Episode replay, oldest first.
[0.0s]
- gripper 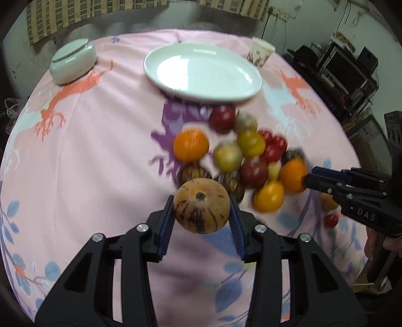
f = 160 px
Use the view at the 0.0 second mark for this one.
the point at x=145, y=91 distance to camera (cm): 25.1
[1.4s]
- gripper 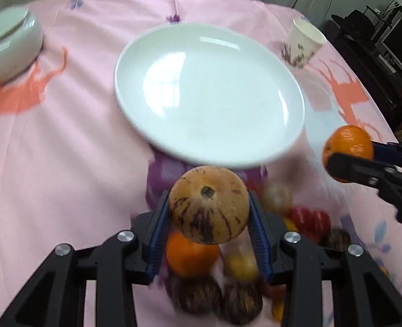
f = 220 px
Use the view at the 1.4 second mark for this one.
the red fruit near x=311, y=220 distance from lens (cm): 21.2
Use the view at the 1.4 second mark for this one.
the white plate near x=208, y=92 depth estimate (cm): 28.1
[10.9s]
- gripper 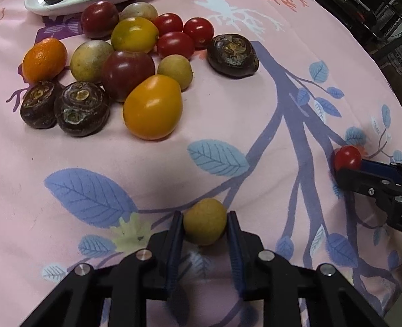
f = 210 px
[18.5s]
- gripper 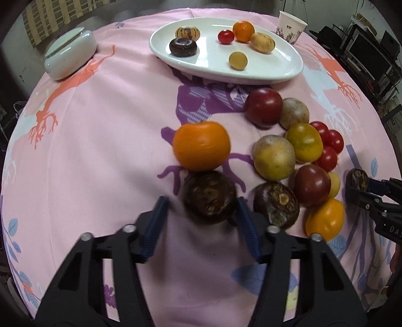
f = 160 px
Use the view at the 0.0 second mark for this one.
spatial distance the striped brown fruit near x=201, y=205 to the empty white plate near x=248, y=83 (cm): 31.6
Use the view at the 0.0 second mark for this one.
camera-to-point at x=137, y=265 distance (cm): 5.0
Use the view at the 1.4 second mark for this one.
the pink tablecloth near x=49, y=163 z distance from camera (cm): 19.5
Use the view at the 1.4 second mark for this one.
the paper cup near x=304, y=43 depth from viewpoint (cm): 29.6
